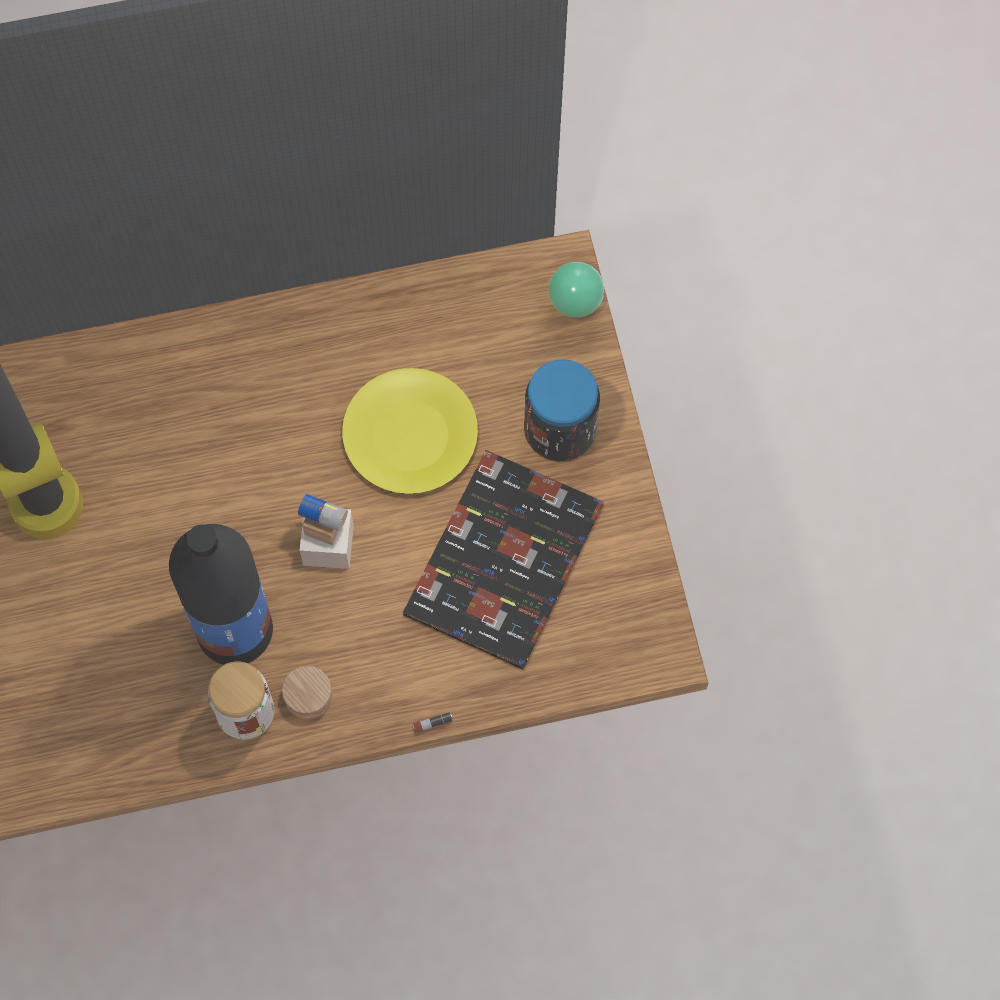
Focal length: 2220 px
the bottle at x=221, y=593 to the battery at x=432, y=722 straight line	0.32 meters.
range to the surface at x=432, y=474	2.60 meters.
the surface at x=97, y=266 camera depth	2.93 meters.
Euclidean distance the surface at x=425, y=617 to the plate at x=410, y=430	0.23 meters.
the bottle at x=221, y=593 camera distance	2.30 meters.
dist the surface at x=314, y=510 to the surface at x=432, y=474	0.18 meters.
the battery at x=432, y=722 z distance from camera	2.49 meters.
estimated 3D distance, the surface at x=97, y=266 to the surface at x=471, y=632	0.79 meters.
